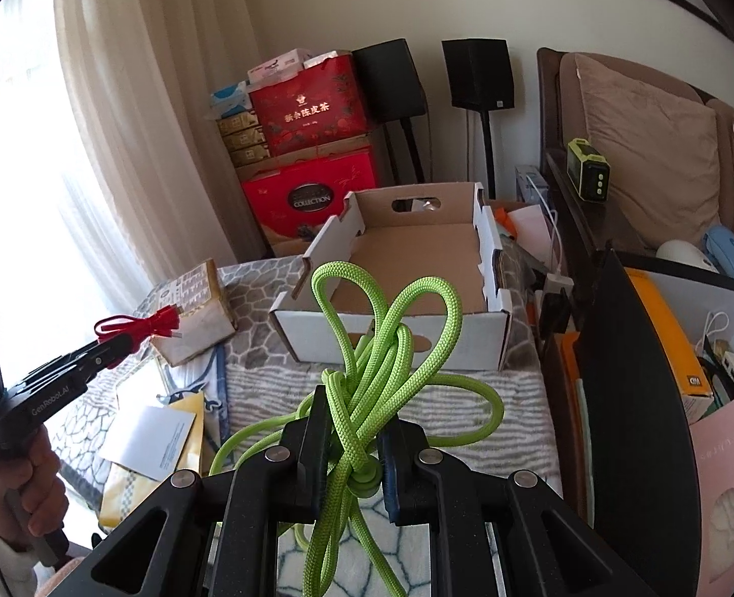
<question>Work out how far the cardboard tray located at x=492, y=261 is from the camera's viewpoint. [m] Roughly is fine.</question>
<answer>0.25 meters</answer>
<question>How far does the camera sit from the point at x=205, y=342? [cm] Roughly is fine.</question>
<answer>31 centimeters</answer>
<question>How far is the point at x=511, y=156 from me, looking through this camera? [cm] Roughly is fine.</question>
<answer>93 centimeters</answer>
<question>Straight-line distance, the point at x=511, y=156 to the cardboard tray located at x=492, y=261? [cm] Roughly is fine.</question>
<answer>91 centimeters</answer>
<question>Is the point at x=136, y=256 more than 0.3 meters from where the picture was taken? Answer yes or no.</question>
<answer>yes</answer>
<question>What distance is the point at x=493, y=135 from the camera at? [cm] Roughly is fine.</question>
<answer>90 centimeters</answer>
